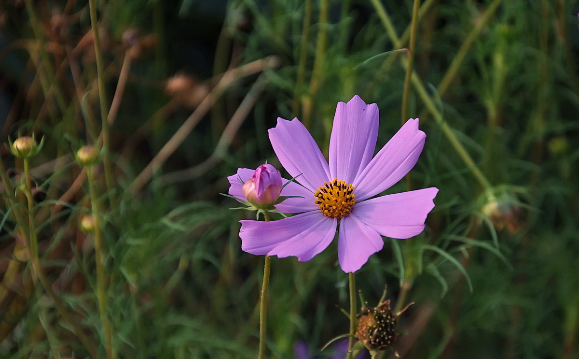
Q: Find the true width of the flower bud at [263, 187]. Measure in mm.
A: I'd put it at 14 millimetres.
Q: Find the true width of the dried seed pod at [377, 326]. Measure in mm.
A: I'd put it at 13 millimetres.
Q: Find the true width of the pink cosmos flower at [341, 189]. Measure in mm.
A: I'd put it at 72 millimetres.
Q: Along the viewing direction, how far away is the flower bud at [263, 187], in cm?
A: Looks like 26.7 centimetres.
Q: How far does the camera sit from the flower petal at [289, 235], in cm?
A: About 28.3 centimetres.
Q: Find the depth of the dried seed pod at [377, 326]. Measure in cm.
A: That's 28.8 centimetres.
